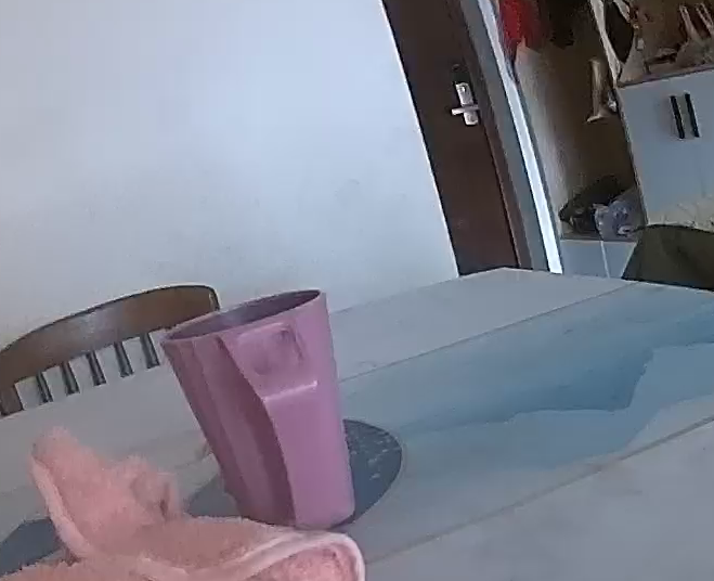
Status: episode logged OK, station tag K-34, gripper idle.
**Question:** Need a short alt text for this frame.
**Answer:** Tumbler and fuzzy cloth on a table

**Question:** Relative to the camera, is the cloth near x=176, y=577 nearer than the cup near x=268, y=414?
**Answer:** Yes.

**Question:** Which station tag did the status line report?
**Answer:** The station tag is K-34.

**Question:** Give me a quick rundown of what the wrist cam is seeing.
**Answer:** A tabletop with a pale surface and a blue pattern, with a tumbler standing on a dark round patch and a fuzzy pink cloth in front of it. Behind the table there's a wooden chair against a white wall. A dark door and some cluttered shelving are off to the right.

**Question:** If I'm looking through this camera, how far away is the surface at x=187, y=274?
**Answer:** 1517 millimeters.

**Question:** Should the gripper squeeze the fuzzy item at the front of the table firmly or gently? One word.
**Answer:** Gently

